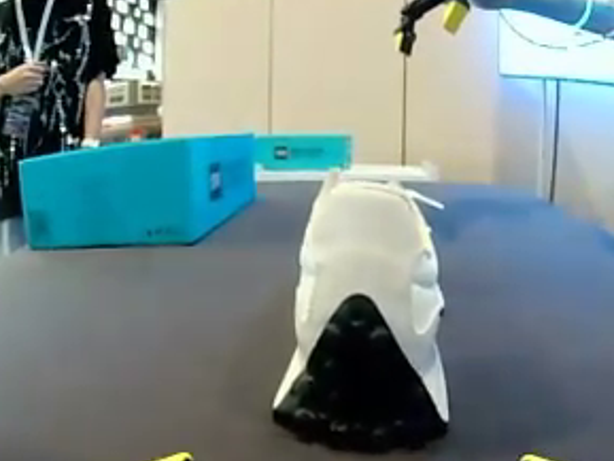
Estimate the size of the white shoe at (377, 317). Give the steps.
True size ≈ 12.4 cm
Endpoints: (354, 448), (400, 188)
Size in pixels = √((400 - 354)² + (448 - 188)²) = 264 px
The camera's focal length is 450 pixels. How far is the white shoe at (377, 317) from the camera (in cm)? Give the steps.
Distance from the camera = focal length · true size / size in pixels = 450 · 12.4 / 264 = 21.1 cm
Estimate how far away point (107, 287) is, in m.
0.419
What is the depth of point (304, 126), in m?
2.416
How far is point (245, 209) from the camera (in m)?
0.800
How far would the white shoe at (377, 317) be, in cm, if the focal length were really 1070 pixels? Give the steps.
Distance from the camera = focal length · true size / size in pixels = 1070 · 12.4 / 264 = 50.3 cm
